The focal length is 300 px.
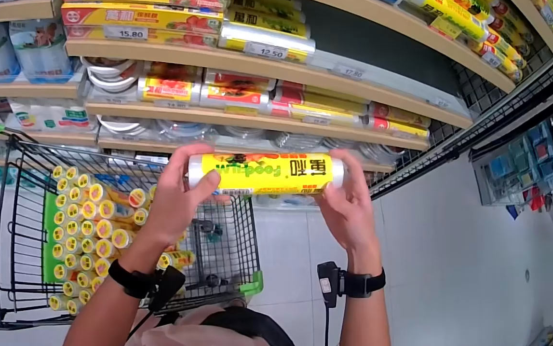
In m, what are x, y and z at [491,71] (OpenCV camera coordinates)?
(0.626, -0.279, 0.652)

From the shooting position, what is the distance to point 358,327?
0.397m

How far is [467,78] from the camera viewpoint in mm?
926

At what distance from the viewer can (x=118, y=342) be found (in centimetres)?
31.6

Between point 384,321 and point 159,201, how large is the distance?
375mm

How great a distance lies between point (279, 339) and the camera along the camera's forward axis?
0.543 m

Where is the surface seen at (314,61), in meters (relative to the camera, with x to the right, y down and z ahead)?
(0.090, -0.248, 0.636)

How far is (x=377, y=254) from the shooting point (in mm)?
412

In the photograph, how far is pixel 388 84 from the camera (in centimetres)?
71.9

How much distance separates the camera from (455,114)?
842 millimetres

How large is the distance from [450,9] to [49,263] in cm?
116.8

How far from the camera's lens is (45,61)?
515 mm

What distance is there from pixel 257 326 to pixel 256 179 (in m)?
0.345

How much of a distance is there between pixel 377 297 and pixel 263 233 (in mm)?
1261

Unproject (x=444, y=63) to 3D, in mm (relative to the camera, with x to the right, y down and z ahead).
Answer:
(669, -418, 977)

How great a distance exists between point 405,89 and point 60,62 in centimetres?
89.4

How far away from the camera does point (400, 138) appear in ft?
3.419
